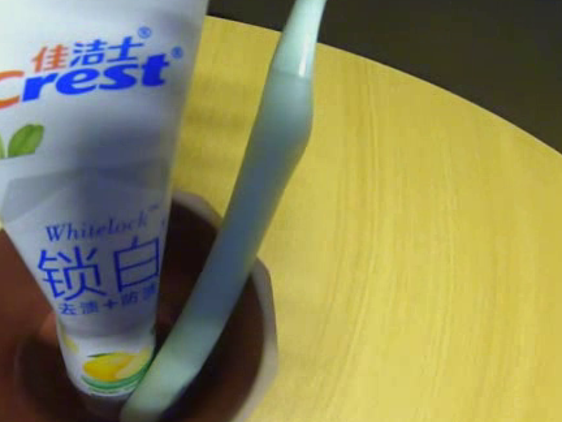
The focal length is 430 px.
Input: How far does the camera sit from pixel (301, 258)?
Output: Roughly 0.236 m.
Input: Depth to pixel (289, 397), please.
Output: Roughly 0.194 m.
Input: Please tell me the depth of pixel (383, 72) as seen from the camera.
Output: Roughly 0.355 m.
